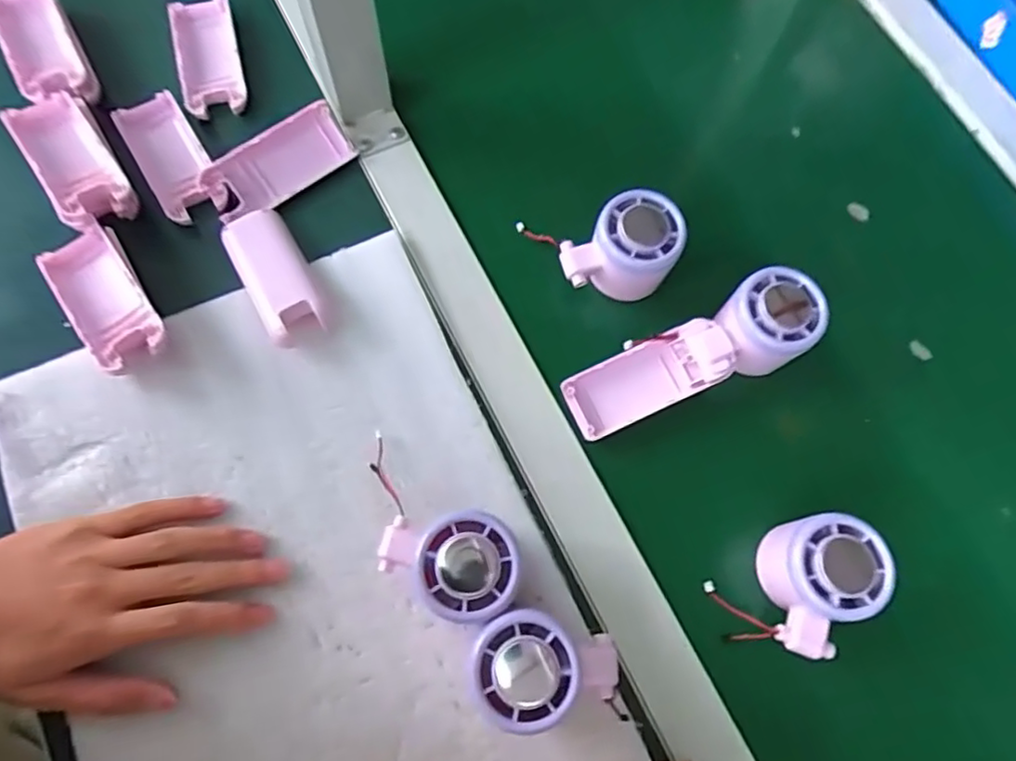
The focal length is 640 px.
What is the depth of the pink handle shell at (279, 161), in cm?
44.6
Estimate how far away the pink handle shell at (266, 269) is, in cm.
41.8
